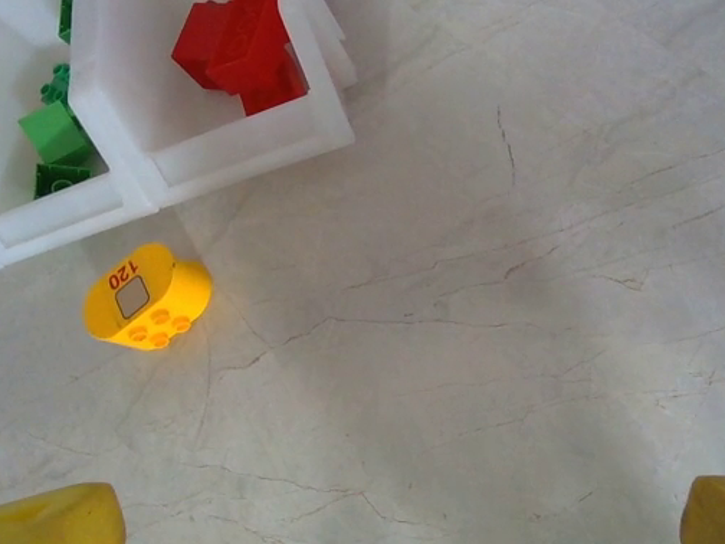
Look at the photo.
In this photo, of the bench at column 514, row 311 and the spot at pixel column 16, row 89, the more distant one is the spot at pixel column 16, row 89.
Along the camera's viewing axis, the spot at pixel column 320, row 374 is 28.1 centimeters out.
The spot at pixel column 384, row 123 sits 31.2 centimeters from the camera.
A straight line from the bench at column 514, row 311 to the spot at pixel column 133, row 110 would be 21.3 centimeters long.
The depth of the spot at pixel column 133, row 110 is 29.4 centimeters.
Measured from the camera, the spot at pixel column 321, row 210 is 31.1 centimeters away.
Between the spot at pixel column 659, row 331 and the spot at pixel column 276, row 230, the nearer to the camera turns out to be the spot at pixel column 659, row 331.
